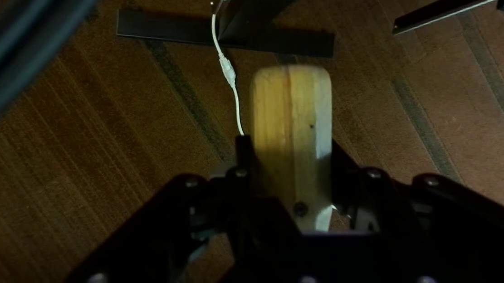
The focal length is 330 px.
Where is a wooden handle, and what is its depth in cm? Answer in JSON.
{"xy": [290, 88], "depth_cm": 13.9}
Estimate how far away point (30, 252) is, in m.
0.930
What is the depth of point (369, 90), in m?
1.093
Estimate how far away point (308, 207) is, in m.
0.143
